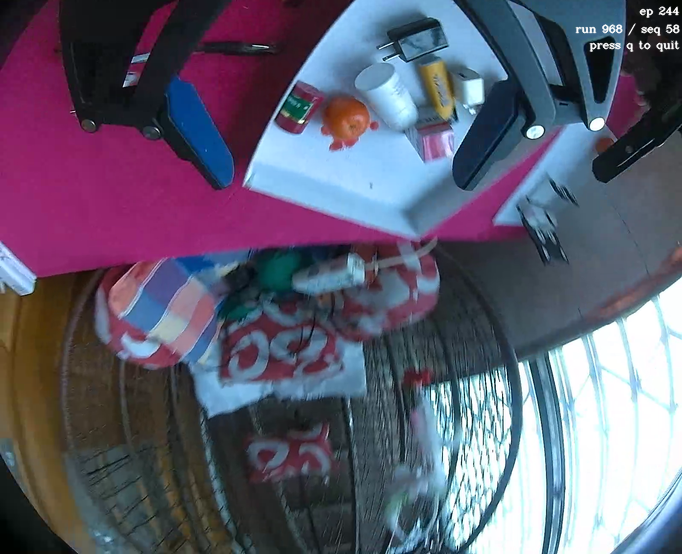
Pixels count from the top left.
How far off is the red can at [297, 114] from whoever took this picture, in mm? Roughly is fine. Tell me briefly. 185 millimeters, roughly.
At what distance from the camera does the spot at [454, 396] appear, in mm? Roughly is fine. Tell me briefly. Estimated at 597 millimeters.
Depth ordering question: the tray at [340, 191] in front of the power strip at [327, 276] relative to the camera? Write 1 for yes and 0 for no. 1
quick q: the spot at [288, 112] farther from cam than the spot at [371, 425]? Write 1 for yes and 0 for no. 0
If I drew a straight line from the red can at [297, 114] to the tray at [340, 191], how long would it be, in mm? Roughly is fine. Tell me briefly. Somewhere around 126 millimeters.
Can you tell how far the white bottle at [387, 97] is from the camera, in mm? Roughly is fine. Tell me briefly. Depth: 176 millimeters.
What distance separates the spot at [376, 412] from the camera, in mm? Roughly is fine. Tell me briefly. Roughly 796 millimeters from the viewpoint.
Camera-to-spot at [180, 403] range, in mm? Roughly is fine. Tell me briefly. Looks like 617 millimeters.
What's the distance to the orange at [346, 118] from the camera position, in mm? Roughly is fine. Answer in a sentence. It's roughly 197 millimeters from the lens.
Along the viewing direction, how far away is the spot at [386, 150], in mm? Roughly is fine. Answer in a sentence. The depth is 268 millimeters.
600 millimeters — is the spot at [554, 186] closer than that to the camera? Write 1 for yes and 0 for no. 1
